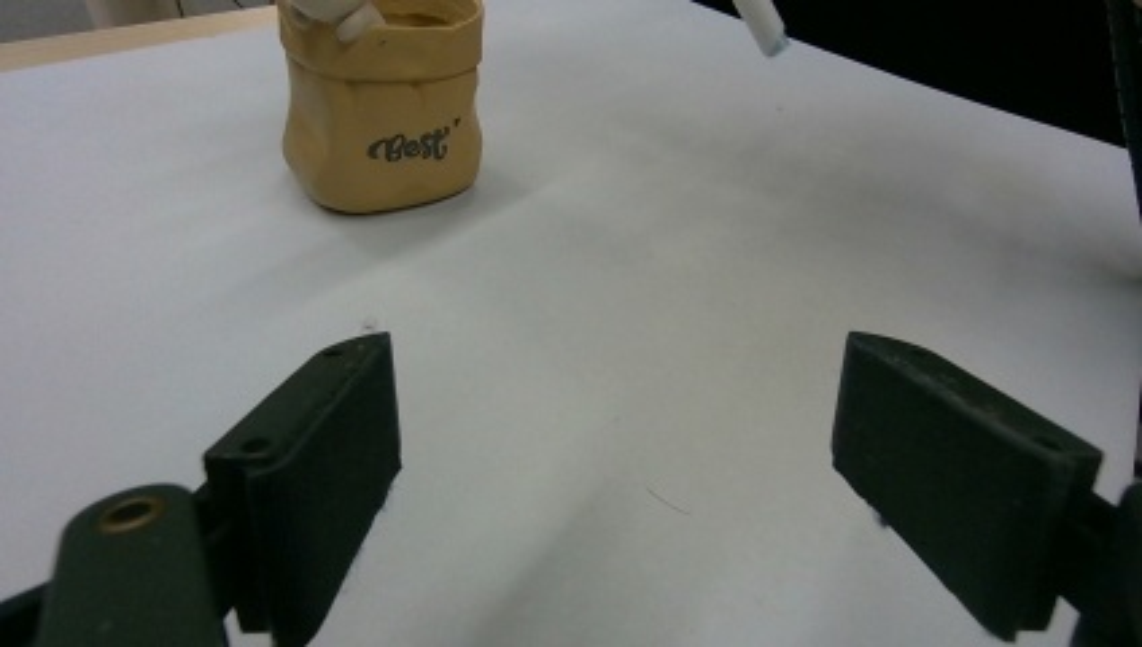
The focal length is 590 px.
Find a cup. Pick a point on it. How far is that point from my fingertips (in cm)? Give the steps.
Where the fingertips would meet: at (620, 362), depth ≈ 11.4 cm
Cup: at (381, 119), depth ≈ 22.4 cm
Ahead = object depth - fingertip depth = 22.4 - 11.4 = 11.0 cm
Right of the fingertips ≈ -8.2 cm
Down from the fingertips ≈ -8.6 cm
Total distance = √(ahead² + right² + down²) = √(11.0² + (-8.2)² + (-8.6)²) = 16.2 cm
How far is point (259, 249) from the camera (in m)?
0.229
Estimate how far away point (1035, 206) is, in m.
0.350
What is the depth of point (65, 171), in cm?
24.8
